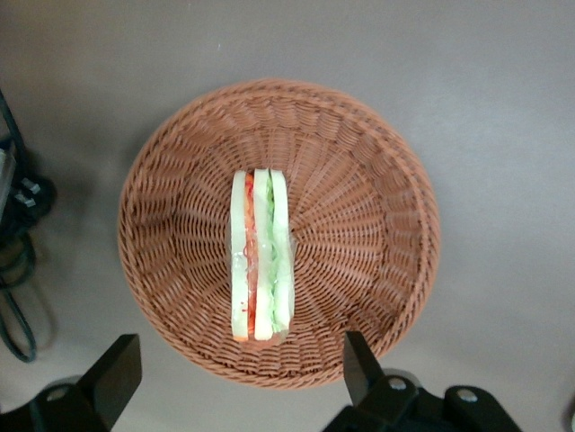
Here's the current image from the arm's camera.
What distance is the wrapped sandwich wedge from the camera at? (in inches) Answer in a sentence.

Along the camera's viewing axis, the wrapped sandwich wedge is 11.0 inches out.

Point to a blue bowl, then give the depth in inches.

I don't see a blue bowl.

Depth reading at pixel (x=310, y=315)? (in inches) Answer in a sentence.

Pixel (x=310, y=315) lies at roughly 14.8 inches from the camera.

